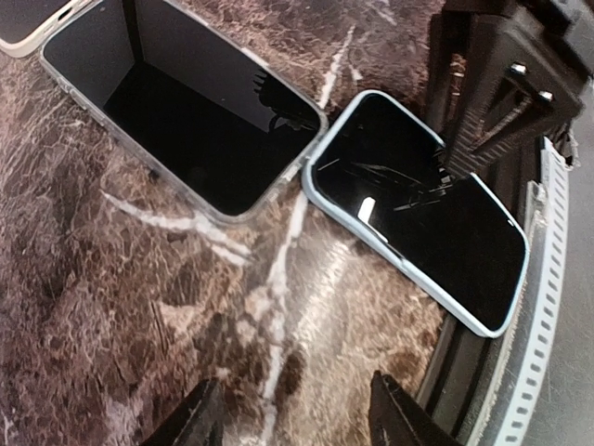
the point at (217, 299) depth estimate: 128 mm
the point at (184, 43) depth: 138 mm
depth to the point at (504, 74): 102 mm
the point at (124, 34) camera range: 130 mm
depth at the point at (145, 275): 121 mm
the point at (184, 214) distance from viewpoint: 131 mm
est. distance the point at (184, 214) to the point at (217, 299): 39 mm
lens-to-point at (32, 84) distance: 120 mm
